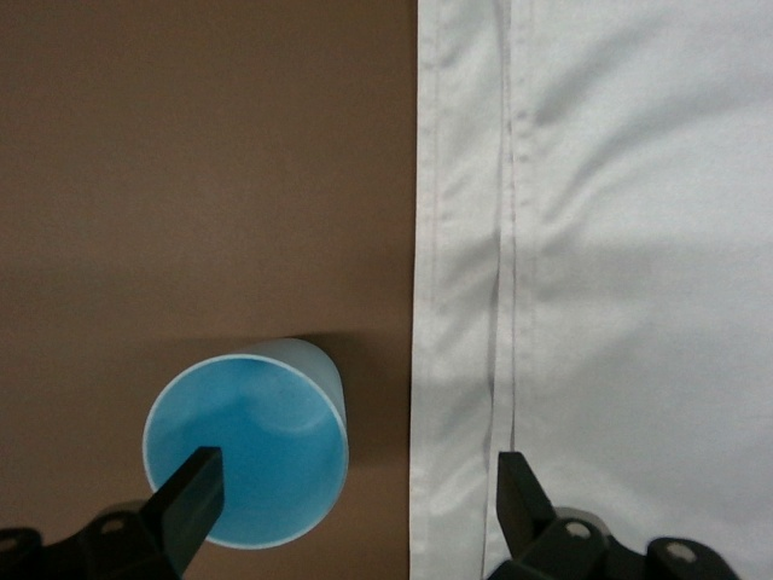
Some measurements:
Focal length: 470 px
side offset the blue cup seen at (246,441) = 6 centimetres left.
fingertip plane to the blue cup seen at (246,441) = 7 centimetres.
